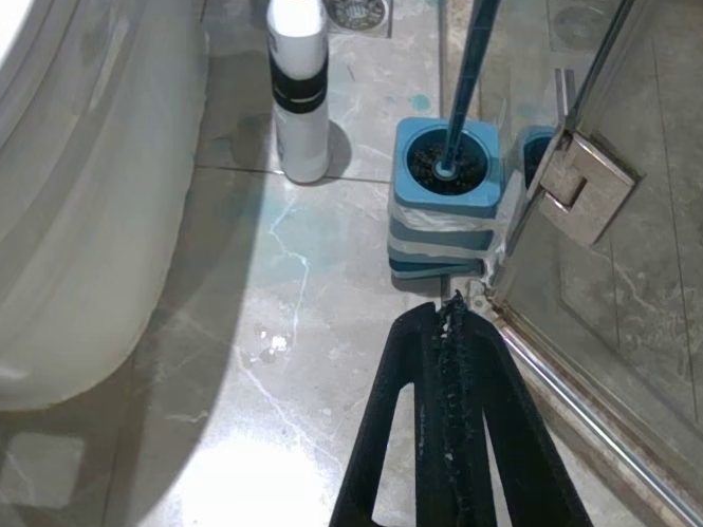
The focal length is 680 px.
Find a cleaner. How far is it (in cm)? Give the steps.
Position in the image: (299, 50)
Edges: (271, 82), (326, 80)
Span in the image = √((326 − 271)² + (82 − 80)²) = 55 px
Physical span ≈ 5.4 cm
Depth = focal length × physical span ÷ span in the image = 680 × 5.4 ÷ 55 = 66.8 cm
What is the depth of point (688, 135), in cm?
41.3
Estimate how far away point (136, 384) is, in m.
0.73
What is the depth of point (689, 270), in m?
0.49
